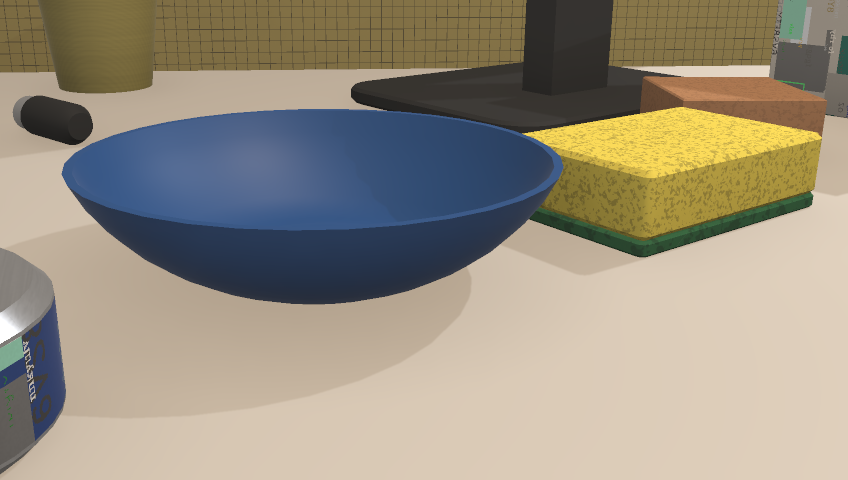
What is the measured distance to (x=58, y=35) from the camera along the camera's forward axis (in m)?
0.625

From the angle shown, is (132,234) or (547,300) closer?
(132,234)

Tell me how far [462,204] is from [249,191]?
84 millimetres

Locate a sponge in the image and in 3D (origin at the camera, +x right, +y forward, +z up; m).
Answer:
[675, 177], at (0.090, 0.339, 0.022)

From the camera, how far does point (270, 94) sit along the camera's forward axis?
64.3 centimetres

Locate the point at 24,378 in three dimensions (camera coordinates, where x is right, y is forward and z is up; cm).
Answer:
(-8.5, 20.2, -2.9)

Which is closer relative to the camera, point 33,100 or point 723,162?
point 723,162

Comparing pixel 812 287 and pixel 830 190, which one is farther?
pixel 830 190

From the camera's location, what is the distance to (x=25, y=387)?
20.3 centimetres

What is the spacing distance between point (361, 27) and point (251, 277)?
2.595 ft

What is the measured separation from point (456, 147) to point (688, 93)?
0.539 feet

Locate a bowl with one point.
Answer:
(313, 190)

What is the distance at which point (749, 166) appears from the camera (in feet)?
1.203

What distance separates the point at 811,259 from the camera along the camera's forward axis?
1.123ft

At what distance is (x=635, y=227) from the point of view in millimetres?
339

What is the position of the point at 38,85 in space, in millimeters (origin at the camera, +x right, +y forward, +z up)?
(-269, 664, 108)

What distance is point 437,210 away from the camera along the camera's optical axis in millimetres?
360

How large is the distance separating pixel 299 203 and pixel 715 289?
0.525 ft

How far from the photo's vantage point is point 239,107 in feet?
1.963
